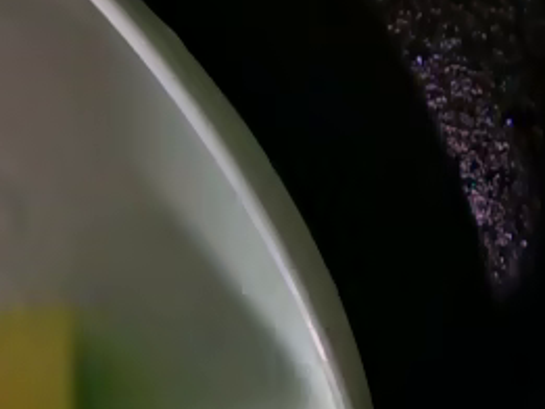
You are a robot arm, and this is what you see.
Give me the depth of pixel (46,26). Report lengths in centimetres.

9

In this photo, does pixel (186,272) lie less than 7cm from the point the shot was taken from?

Nope.

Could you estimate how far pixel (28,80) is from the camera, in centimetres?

10

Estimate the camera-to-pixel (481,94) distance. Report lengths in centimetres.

7

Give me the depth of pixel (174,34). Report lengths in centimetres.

9

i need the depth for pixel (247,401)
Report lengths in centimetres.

10

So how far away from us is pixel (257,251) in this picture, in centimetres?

9

